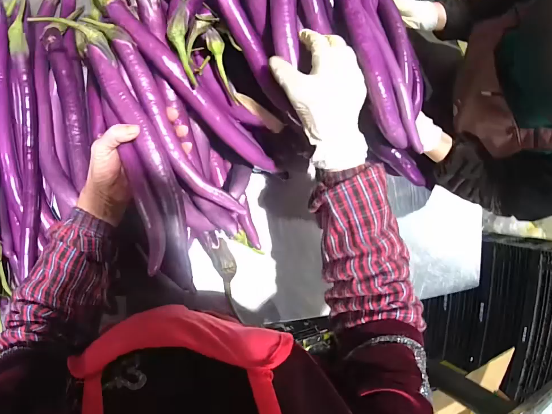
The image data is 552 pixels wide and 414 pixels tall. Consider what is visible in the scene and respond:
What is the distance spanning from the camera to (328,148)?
0.37 m

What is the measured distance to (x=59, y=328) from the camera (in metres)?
0.31

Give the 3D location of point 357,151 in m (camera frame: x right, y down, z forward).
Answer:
(0.094, -0.063, 0.386)

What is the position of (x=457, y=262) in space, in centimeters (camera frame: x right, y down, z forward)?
(43.2, 11.4, 73.5)

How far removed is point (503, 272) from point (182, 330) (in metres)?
1.39

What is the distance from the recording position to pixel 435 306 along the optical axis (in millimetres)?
1601

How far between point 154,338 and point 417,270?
0.61 m

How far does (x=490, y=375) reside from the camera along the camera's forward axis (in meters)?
0.70

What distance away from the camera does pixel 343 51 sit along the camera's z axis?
14.71 inches

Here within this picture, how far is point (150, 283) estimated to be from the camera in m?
0.54

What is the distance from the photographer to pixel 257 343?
0.975 feet

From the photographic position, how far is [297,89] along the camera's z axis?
1.200ft

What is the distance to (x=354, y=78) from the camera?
0.38 m

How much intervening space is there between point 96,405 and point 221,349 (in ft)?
0.36

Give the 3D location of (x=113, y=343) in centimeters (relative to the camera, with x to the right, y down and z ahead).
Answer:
(-13.2, 11.2, 24.7)
